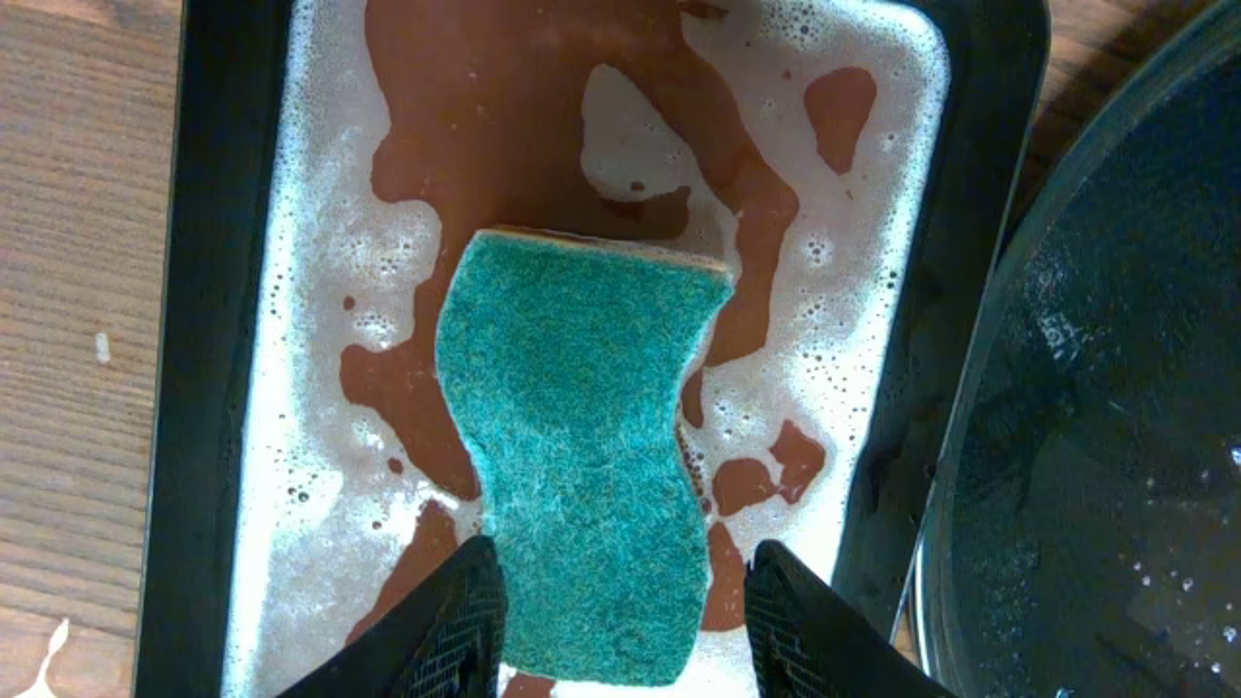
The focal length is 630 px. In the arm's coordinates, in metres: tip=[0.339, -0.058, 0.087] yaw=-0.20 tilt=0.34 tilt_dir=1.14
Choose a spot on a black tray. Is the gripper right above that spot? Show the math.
Black tray: pixel (206, 291)
Spot straight below the gripper: (602, 449)
Error right in the image ≈ -0.105 m
Error up in the image ≈ 0.039 m
Image right, in the arm's axes = (cos(yaw), sin(yaw)) = (cos(-0.20), sin(-0.20)) = (0.980, -0.199)
Image up, in the arm's axes = (-sin(yaw), cos(yaw)) = (0.199, 0.980)
Move = error right × image right + error up × image up = -0.105 × (0.980, -0.199) + 0.039 × (0.199, 0.980) = (-0.095, 0.059) m
New position = tip + move = (0.339, -0.058) + (-0.095, 0.059) = (0.244, 0.001) m
Length of the move = √((-0.095)² + 0.059²) = 0.112 m
Lined up (within 0.02 m)? 0.112 ≥ 0.02, so no
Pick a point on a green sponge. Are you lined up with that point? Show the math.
Green sponge: pixel (578, 446)
Spot straight below the gripper: (602, 449)
Error right in the image ≈ -0.006 m
Error up in the image ≈ 0.001 m
Image right, in the arm's axes = (cos(yaw), sin(yaw)) = (cos(-0.20), sin(-0.20)) = (0.980, -0.199)
Image up, in the arm's axes = (-sin(yaw), cos(yaw)) = (0.199, 0.980)
Move = error right × image right + error up × image up = -0.006 × (0.980, -0.199) + 0.001 × (0.199, 0.980) = (-0.006, 0.002) m
New position = tip + move = (0.339, -0.058) + (-0.006, 0.002) = (0.333, -0.056) m
Length of the move = √((-0.006)² + 0.002²) = 0.006 m
Lined up (within 0.02 m)? 0.006 < 0.02, so yes
